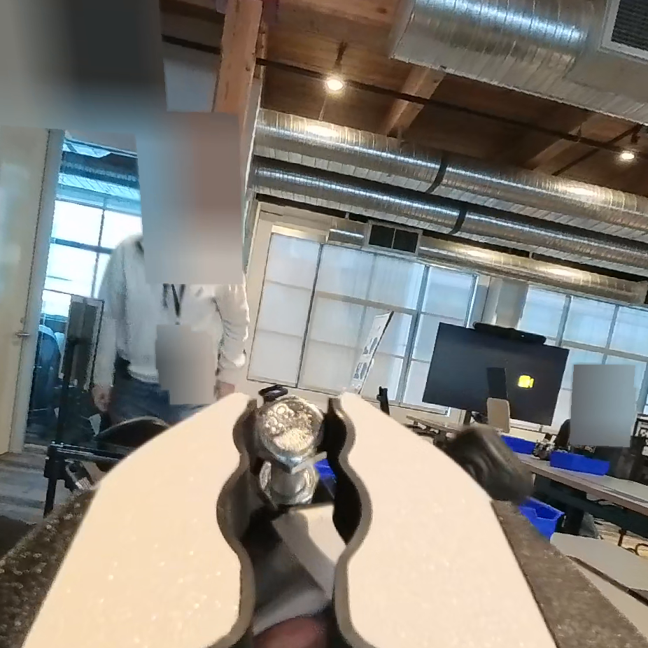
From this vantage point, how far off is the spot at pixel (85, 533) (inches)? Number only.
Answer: 3.0
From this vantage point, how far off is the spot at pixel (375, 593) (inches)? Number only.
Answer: 2.7
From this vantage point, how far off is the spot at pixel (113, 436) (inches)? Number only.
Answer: 17.0
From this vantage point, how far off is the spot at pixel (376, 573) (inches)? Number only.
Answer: 2.9
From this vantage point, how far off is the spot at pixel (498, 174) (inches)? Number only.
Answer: 201.6
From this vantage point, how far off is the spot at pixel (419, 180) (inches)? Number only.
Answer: 200.8
